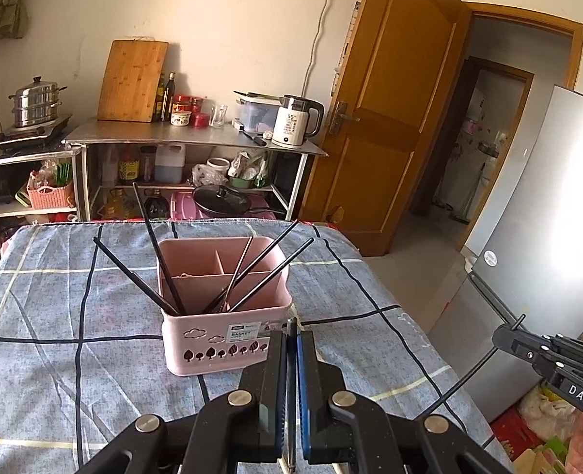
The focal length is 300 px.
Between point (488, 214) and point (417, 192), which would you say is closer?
point (488, 214)

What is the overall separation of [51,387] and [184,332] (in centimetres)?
20.3

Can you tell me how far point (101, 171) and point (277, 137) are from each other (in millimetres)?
932

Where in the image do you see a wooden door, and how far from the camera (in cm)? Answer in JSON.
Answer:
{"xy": [394, 116], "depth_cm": 154.0}

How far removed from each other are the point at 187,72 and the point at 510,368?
6.447 feet

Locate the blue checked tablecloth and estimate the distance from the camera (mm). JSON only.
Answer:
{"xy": [54, 359], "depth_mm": 272}

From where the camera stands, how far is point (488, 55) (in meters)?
2.143

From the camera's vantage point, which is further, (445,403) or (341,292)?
(341,292)

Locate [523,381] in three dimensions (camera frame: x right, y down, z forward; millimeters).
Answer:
(818, 482, 712)

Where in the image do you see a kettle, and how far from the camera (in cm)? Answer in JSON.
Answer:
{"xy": [294, 122], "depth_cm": 127.4}

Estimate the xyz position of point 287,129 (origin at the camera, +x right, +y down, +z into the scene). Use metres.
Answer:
(-0.020, -0.490, 1.291)

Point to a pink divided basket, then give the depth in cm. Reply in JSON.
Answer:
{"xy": [224, 340], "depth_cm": 32.4}

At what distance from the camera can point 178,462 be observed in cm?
5.7

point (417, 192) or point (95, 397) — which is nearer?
point (95, 397)

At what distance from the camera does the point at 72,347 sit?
0.299 metres

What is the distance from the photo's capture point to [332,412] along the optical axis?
0.237 ft

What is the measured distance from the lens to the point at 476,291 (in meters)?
0.920

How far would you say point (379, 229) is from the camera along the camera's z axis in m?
2.014

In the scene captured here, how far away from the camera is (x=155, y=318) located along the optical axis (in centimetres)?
39.0

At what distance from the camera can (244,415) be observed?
0.070 m

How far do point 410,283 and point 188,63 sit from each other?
199.2cm
